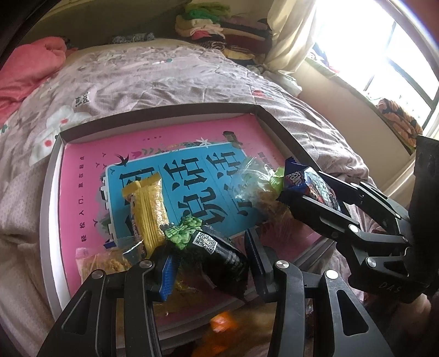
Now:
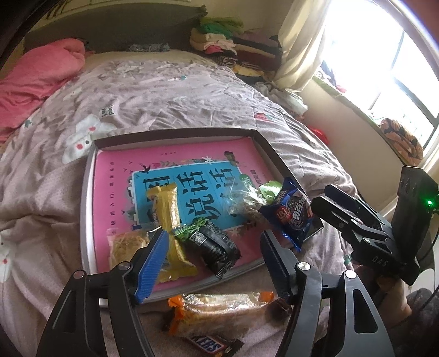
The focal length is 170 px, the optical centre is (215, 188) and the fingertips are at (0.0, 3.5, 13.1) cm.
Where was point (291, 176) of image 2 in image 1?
[308, 157]
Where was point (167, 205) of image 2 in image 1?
[148, 206]
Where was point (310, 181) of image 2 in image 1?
[325, 163]
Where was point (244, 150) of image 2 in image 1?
[247, 128]
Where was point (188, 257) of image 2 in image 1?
[188, 281]
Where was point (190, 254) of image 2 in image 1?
[190, 276]
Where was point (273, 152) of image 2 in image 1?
[282, 129]
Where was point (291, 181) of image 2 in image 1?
[308, 162]
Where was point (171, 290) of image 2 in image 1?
[172, 324]
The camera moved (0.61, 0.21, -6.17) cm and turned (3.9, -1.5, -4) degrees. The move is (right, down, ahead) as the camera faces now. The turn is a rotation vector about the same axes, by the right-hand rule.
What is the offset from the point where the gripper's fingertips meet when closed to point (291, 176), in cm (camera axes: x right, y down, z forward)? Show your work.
Match in image 1: (308, 157)
Lens distortion: too large to triangulate
Depth ≈ 26.3 cm
Right of the camera ≈ 12.7 cm
Down from the camera ≈ -2.0 cm
From the fingertips = (right, down, depth) - fingertips = (12.7, -2.0, 26.3) - (0.0, 3.5, 13.1) = (12.7, -5.5, 13.2) cm
Would the fingertips close on that exact spot? no
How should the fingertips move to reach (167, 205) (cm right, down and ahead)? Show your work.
Match in image 1: (148, 206)
Lens distortion: too large to triangulate
Depth ≈ 18.2 cm
Right of the camera ≈ -5.4 cm
Down from the camera ≈ 1.9 cm
From the fingertips = (right, down, depth) - fingertips = (-5.4, 1.9, 18.2) - (0.0, 3.5, 13.1) = (-5.4, -1.6, 5.1) cm
Would the fingertips close on that exact spot? no
